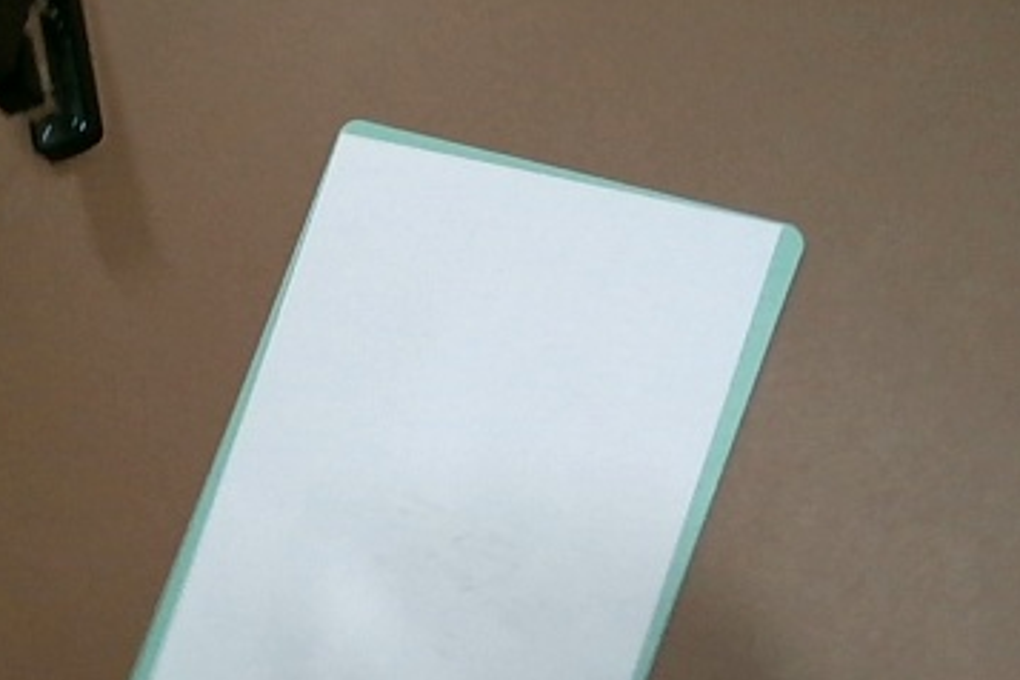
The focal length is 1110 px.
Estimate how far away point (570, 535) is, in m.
0.464
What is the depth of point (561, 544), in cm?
46.5
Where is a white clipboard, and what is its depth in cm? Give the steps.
Position in the image: (421, 592)
Opposite edges: (233, 422), (677, 588)
Size in the image = sqrt((677 - 233)^2 + (588 - 422)^2) = 474 px
Real size ≈ 21.8 cm
Distance = focal length * real size / size in the image = 1110 * 21.8 / 474 = 51.1 cm
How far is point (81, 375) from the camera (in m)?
0.569
